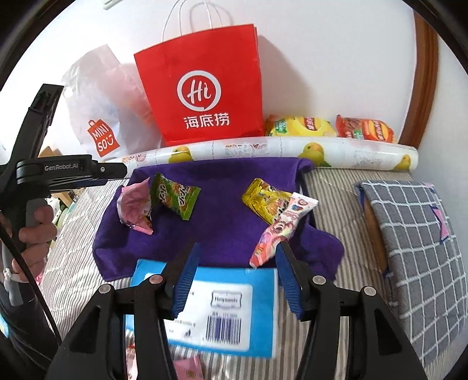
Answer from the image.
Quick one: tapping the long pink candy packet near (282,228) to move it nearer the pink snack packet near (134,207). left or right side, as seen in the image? right
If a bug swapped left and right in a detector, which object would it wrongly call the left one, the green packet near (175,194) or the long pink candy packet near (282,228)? the long pink candy packet
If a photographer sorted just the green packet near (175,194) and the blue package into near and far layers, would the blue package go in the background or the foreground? the foreground
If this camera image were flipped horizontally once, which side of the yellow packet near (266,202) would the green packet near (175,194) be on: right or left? right
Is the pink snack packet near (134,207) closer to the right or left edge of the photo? left
